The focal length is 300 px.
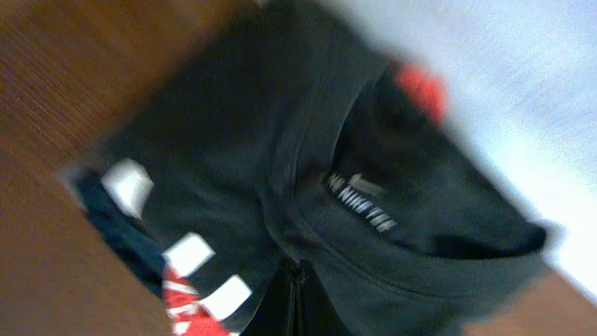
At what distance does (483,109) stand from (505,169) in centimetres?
7.0

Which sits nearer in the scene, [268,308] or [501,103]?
[268,308]

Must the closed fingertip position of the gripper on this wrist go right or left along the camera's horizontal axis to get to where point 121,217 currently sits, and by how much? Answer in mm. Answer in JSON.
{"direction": "left", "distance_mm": 119}

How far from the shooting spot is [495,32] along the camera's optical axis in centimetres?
19.3

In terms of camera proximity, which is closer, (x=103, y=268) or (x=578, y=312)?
(x=103, y=268)

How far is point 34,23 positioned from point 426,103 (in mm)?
356

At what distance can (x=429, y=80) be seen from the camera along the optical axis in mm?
224

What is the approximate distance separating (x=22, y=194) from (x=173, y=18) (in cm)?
20.8

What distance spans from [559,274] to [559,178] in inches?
5.34

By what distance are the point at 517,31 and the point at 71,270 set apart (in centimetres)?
36.7

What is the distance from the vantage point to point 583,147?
0.211 m

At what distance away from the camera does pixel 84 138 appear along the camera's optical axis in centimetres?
26.7

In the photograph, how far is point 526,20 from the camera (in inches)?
6.95

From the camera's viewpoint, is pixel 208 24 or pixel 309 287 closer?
pixel 309 287

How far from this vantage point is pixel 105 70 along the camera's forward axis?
28.2 cm

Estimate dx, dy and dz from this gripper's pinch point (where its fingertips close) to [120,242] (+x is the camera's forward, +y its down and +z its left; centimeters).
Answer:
(12.2, 1.9, 12.8)

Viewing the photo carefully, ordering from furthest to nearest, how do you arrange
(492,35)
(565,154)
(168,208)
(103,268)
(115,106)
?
(115,106), (103,268), (565,154), (492,35), (168,208)

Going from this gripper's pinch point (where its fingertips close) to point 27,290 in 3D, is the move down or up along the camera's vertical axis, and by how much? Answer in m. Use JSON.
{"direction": "down", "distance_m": 0.063}

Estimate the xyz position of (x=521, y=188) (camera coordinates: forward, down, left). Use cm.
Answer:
(27.9, 1.8, -20.7)

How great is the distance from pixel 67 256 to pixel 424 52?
33.3 cm

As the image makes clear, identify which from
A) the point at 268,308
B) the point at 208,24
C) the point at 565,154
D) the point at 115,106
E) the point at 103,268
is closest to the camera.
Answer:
the point at 268,308

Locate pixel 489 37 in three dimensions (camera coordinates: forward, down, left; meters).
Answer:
(0.198, -0.087, -0.126)

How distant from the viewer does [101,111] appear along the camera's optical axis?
273 millimetres

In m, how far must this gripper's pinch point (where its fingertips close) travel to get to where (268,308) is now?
0.032

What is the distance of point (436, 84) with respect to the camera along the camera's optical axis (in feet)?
0.742

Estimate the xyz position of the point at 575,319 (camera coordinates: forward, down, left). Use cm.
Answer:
(30.5, 15.3, -27.9)

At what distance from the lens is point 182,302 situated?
0.180 metres
